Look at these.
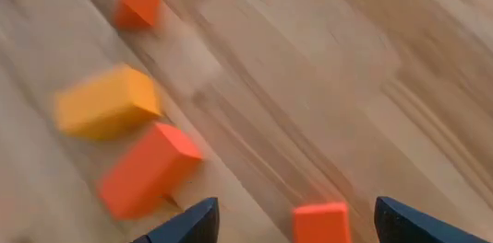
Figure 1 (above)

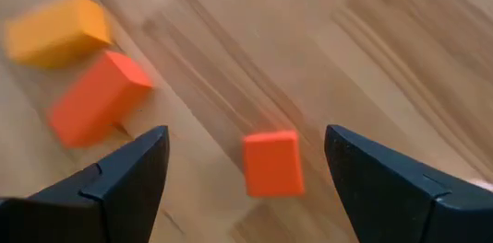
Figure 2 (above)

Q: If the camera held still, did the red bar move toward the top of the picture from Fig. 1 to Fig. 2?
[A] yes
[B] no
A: A
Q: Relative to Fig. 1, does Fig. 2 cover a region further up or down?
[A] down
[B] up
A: A
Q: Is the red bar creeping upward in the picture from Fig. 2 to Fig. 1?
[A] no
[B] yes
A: A
